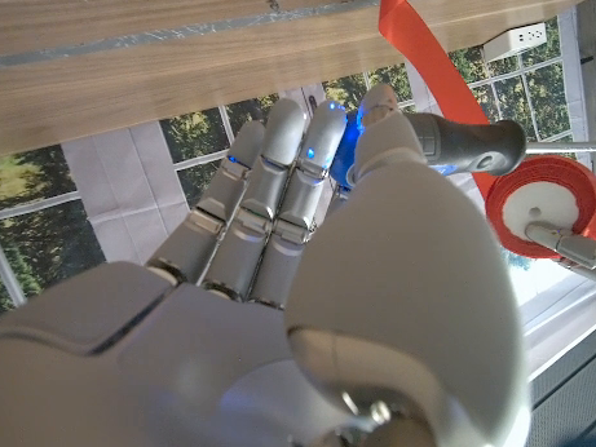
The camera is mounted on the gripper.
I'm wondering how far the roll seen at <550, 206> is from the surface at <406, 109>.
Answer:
49.5 cm
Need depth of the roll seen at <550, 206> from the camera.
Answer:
25.9 cm
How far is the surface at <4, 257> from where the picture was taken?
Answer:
46.1 cm
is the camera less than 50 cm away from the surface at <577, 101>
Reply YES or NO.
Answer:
NO
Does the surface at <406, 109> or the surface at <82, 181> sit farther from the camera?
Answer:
The surface at <406, 109>
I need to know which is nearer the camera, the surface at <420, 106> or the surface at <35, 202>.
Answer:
The surface at <35, 202>
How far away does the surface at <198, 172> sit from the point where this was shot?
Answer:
55.3 cm
